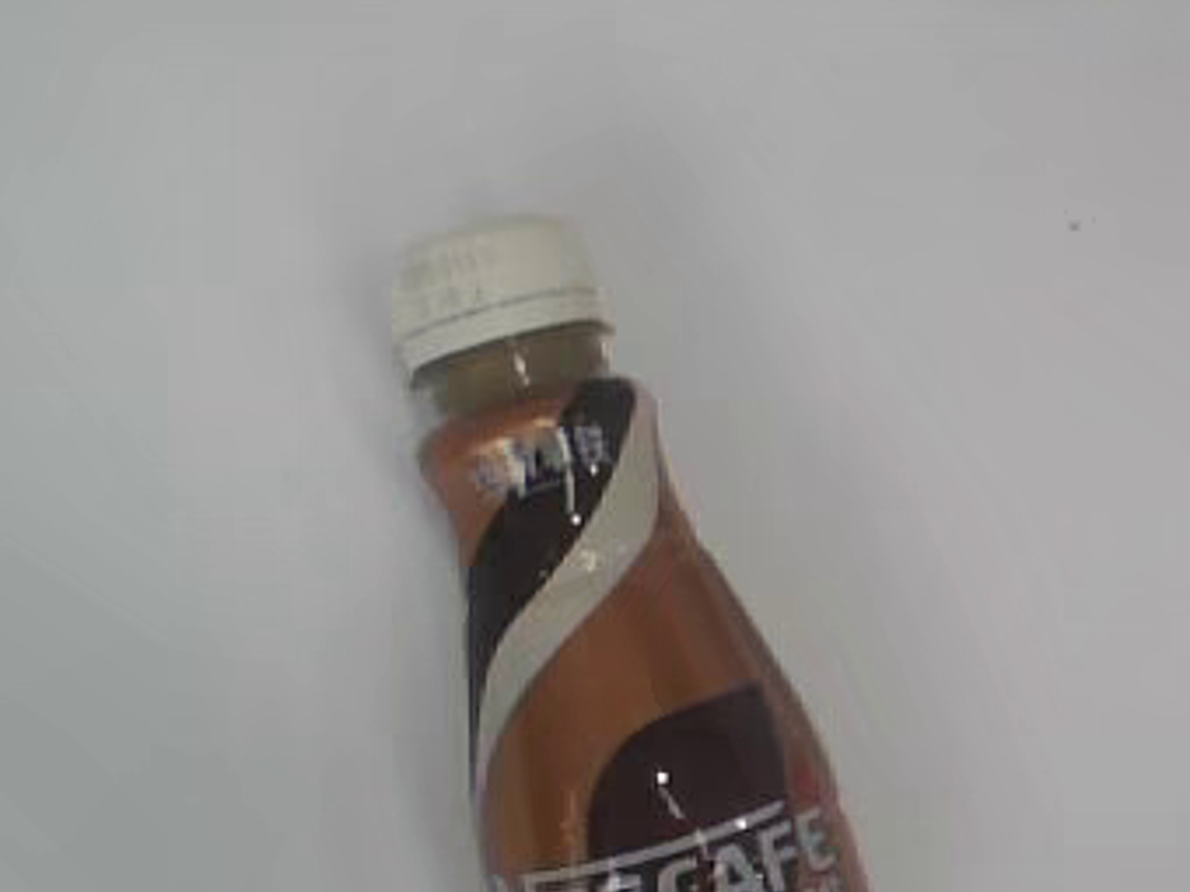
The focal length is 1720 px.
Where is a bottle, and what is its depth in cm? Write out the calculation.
Pixel: (656, 816)
Opposite edges: (475, 800), (792, 690)
Size in the image = √((792 − 475)² + (800 − 690)²) = 336 px
Actual size ≈ 5.2 cm
Depth = focal length × actual size ÷ size in the image = 1720 × 5.2 ÷ 336 = 26.6 cm
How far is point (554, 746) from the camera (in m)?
0.255
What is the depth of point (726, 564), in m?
0.314
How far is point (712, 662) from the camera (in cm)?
26.1
